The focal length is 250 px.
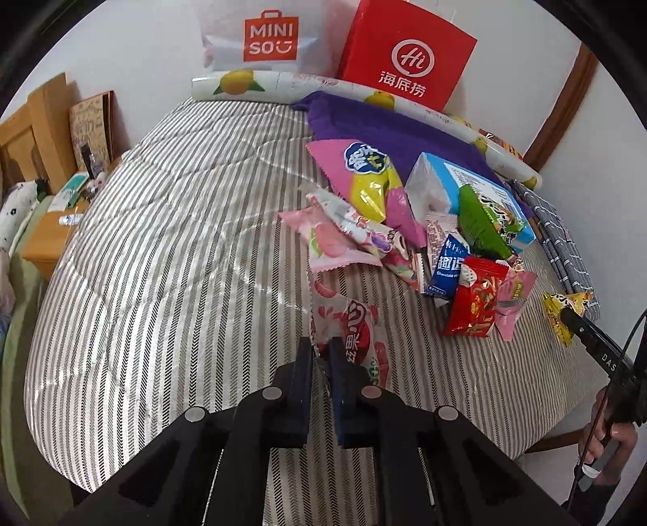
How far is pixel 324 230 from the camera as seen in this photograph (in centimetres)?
16.0

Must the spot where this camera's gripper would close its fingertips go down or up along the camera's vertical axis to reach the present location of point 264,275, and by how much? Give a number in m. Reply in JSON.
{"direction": "up", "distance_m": 0.039}

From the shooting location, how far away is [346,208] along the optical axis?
0.161m

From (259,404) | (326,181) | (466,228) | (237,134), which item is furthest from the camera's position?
(237,134)

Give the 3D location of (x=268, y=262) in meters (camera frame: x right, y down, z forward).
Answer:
(-0.036, -0.014, 0.176)

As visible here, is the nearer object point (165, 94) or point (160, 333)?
point (160, 333)

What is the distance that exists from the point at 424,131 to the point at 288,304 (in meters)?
0.427

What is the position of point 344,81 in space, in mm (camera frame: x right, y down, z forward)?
(43, -337, 319)

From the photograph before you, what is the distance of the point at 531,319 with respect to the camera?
21.7 centimetres

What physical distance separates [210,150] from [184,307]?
198 millimetres

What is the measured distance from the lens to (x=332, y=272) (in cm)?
18.2

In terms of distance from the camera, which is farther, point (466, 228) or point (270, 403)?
point (466, 228)

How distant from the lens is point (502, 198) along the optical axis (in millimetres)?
224

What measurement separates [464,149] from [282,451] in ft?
1.814

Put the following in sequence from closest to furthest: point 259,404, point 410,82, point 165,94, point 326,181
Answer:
point 259,404
point 326,181
point 410,82
point 165,94

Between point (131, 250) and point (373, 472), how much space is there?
23.0 centimetres

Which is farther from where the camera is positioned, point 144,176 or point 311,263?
point 144,176

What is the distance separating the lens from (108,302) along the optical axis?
12.8 centimetres

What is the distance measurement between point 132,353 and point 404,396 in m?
0.178

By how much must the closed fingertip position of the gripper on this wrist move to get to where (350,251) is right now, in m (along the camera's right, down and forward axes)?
(0.021, -0.054, 0.031)

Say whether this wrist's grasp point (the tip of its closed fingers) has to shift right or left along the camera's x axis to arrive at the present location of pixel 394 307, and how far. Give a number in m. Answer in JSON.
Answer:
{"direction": "right", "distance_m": 0.057}

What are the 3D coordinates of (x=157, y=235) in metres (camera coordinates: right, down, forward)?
(-0.129, -0.036, 0.165)

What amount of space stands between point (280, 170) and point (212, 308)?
164mm

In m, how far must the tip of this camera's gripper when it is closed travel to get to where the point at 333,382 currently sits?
0.043

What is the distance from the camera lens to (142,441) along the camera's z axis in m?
0.093

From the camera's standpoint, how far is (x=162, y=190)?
0.193 m

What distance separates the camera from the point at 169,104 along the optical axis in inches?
16.17
